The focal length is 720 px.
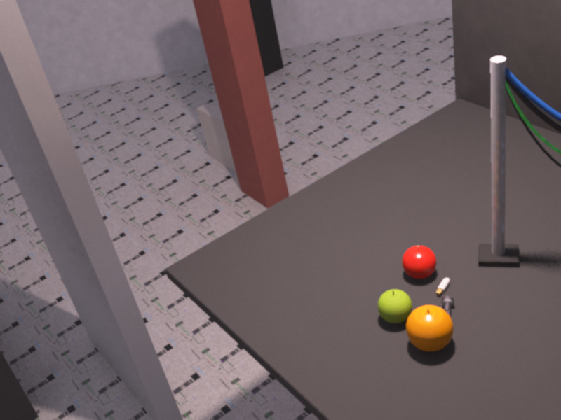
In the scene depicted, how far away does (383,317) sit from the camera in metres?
1.325

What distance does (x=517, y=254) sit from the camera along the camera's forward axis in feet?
4.637

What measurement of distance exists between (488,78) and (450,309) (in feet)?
2.533

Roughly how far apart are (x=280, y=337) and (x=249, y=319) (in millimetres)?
86

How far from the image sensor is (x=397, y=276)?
1446 mm

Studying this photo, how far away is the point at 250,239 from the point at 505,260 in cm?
55.5

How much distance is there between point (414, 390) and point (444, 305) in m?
0.205

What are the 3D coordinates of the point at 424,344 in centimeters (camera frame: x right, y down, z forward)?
(24.7, 23.2, 123.8)

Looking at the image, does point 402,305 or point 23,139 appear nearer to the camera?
point 402,305

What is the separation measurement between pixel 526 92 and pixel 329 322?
0.545 m

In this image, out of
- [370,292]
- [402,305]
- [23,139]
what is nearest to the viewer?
[402,305]

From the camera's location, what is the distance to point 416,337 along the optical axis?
1.240m

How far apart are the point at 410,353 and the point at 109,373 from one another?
1644mm

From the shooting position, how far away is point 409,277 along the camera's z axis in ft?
4.712

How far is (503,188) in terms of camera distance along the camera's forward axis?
4.352 feet

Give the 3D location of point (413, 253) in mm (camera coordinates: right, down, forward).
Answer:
(258, 85, 1401)

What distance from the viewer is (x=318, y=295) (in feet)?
4.729

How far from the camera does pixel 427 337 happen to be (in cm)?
122.9

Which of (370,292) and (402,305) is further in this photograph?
(370,292)

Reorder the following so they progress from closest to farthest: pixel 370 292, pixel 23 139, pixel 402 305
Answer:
pixel 402 305
pixel 370 292
pixel 23 139

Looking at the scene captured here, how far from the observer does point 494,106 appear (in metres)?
1.229

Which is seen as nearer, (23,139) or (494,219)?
(494,219)

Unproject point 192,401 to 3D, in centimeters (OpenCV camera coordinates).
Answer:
(-30.0, 65.4, 246.0)
